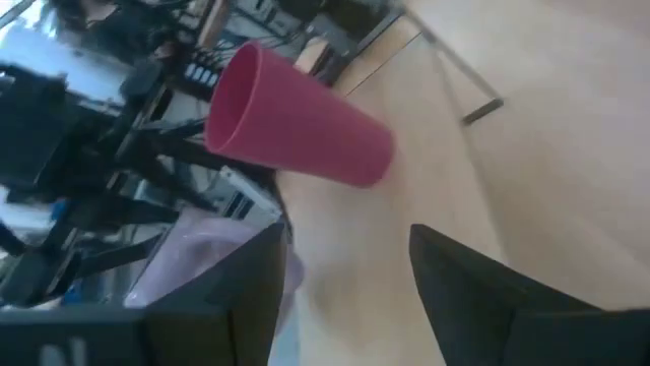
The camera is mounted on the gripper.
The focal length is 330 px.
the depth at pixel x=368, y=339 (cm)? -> about 24.1 cm
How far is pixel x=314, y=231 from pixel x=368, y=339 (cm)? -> about 11.3 cm
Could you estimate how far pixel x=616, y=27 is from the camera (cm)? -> about 29.9 cm
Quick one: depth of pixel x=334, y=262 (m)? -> about 0.287 m
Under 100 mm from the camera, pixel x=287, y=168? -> no
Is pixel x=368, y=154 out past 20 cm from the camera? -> yes
